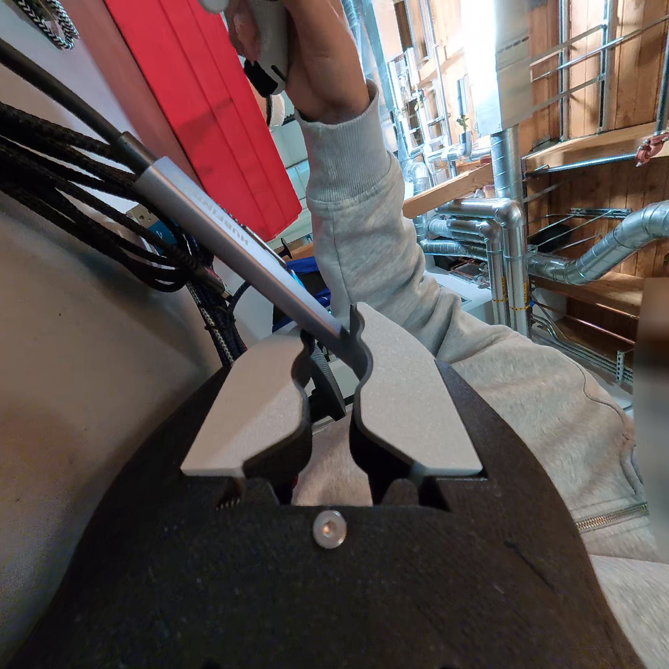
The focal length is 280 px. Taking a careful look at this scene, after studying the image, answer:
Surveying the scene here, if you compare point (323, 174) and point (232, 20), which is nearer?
point (232, 20)

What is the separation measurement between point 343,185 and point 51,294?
0.245 m

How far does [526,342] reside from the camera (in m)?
0.375

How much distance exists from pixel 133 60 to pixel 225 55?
96 millimetres

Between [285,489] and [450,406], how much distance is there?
0.133 m

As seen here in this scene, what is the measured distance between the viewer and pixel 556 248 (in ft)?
9.290

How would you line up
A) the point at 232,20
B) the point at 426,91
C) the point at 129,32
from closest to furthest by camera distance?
the point at 232,20
the point at 129,32
the point at 426,91

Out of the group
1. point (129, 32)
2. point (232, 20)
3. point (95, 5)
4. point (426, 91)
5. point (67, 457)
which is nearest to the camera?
point (67, 457)

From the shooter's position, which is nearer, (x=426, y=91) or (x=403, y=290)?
(x=403, y=290)

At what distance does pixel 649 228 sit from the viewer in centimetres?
163.5

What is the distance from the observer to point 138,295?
138 mm

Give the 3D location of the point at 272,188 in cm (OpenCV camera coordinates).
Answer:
(-7.6, -18.3, 35.7)

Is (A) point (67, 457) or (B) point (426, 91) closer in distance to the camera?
(A) point (67, 457)

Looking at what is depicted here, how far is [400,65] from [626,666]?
5350 millimetres

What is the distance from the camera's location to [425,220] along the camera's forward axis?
407.8cm

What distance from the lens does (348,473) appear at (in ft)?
0.977

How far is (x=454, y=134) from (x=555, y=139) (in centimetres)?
135.1

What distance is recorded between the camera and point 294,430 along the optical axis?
7.2 centimetres

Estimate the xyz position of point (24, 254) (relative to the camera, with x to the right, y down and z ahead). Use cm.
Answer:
(-9.8, -2.6, 9.1)

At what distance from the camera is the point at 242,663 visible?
0.037 metres

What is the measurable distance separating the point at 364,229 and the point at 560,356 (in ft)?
0.915

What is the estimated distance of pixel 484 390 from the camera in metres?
0.338

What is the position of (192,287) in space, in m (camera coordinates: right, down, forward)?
(-0.072, -0.024, 0.144)
